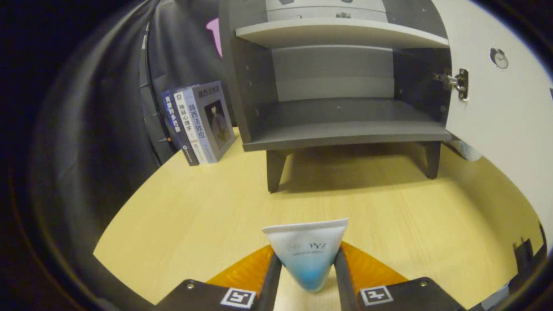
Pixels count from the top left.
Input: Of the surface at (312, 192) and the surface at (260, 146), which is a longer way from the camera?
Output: The surface at (312, 192)
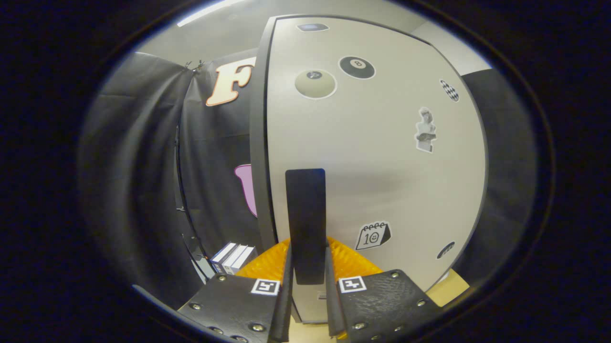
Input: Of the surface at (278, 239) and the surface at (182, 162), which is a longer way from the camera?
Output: The surface at (182, 162)
